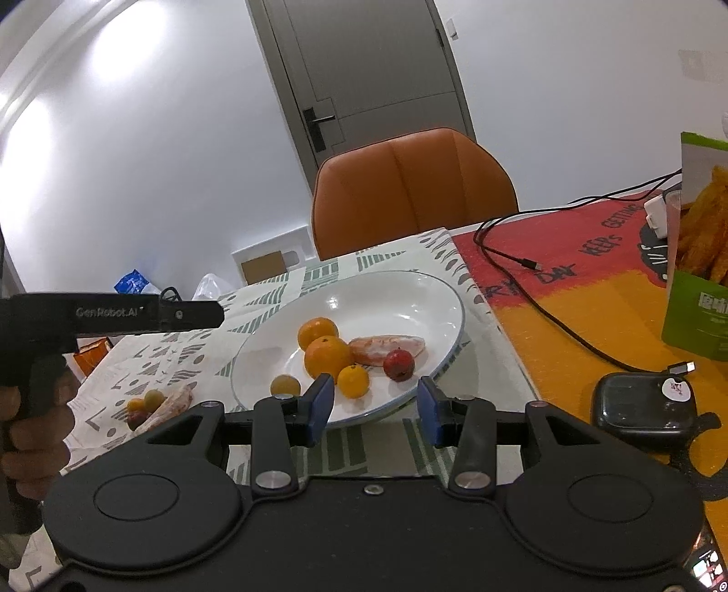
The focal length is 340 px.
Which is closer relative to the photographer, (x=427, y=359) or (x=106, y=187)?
(x=427, y=359)

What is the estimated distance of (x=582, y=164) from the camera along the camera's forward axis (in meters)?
0.787

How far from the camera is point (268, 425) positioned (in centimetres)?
7.7

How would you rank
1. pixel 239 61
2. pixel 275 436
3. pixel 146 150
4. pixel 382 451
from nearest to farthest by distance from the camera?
1. pixel 275 436
2. pixel 382 451
3. pixel 239 61
4. pixel 146 150

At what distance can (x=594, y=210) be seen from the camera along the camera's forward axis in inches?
18.00

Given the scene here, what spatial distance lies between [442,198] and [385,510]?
79.3 cm

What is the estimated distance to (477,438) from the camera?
2.83 inches

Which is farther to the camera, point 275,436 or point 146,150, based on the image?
point 146,150

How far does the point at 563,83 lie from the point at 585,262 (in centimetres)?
71.8

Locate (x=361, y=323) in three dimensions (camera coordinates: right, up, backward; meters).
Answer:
(-0.013, -0.022, -0.341)

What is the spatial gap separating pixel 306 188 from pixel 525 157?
1059 mm

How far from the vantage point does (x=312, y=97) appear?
1.431 m

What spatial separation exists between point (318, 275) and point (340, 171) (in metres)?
0.351

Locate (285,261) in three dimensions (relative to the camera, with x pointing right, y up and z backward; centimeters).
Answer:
(-47.7, 21.3, -177.8)

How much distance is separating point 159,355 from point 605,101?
104.9 cm

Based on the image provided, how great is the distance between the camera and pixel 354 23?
1.260 m

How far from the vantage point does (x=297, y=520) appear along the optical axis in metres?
0.046

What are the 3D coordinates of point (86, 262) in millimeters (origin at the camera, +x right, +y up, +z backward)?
(-1964, 258, -1688)

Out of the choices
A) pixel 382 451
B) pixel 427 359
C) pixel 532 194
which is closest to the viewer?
pixel 382 451

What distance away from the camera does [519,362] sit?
0.736 feet

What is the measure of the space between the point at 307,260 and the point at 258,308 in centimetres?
135.5

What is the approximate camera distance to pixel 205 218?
1.668 m

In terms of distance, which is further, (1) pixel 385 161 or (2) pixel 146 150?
(2) pixel 146 150
